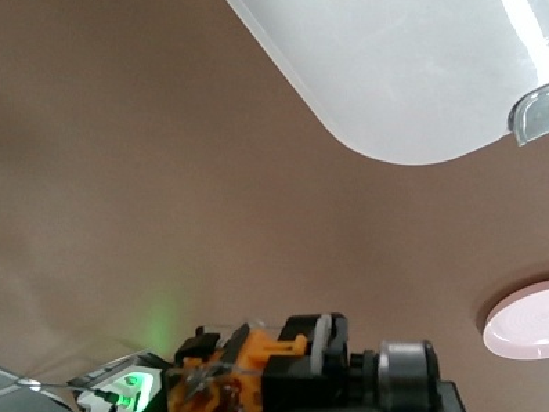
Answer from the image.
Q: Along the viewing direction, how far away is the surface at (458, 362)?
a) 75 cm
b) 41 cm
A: a
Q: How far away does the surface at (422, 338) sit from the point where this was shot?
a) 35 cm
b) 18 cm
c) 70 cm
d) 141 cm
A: c
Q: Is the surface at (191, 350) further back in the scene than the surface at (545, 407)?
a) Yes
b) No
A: b
